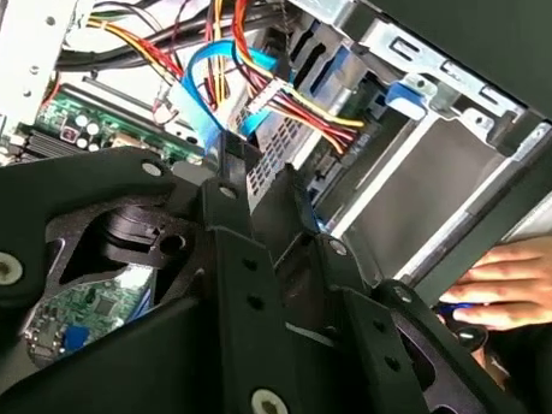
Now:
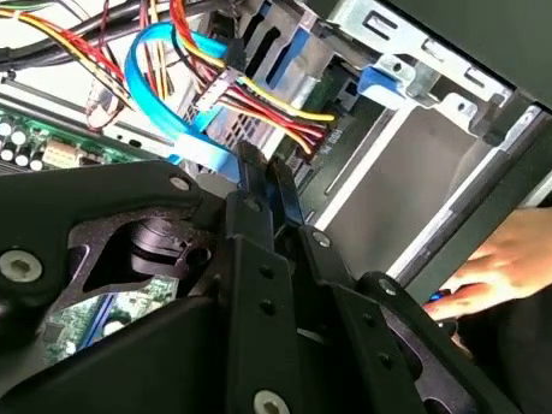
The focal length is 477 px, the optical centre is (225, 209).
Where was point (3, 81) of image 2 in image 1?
[84, 79]
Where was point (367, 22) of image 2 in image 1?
[393, 45]
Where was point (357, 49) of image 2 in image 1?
[387, 67]
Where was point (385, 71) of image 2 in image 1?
[410, 86]
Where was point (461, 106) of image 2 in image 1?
[478, 120]
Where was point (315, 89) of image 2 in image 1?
[350, 99]
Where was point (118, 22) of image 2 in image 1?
[186, 34]
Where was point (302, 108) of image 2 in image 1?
[338, 115]
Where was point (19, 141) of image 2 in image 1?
[93, 132]
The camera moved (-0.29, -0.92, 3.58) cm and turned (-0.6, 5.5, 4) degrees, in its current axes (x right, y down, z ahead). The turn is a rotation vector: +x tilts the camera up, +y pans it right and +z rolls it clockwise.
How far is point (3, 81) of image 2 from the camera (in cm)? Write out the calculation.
Same point in image 1: (84, 79)
Lens distortion: small
With the camera's turn undone = (84, 79) rotated by (0.6, -5.5, -4) degrees = (23, 81)
Parallax in x = 23 - 3 = 20 px
Pixels from centre = 23 - 225 = -202 px
Depth = (focal length * move right - pixels from centre * move ahead) / parallax = (477 * (-0.29) - (-202) * 3.58) / 20 = (-138.33 - (-723.16)) / 20 = 584.83 / 20 = 29.2 cm
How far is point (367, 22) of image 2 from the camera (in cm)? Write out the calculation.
Same point in image 1: (393, 45)
Lens distortion: small
With the camera's turn undone = (393, 45) rotated by (0.6, -5.5, -4) degrees = (332, 34)
Parallax in x = 332 - 367 = -35 px
Pixels from centre = 332 - 225 = 107 px
Depth = (focal length * move right - pixels from centre * move ahead) / parallax = (477 * (-0.29) - 107 * 3.58) / (-35) = (-138.33 - 383.06) / (-35) = -521.39 / (-35) = 14.9 cm
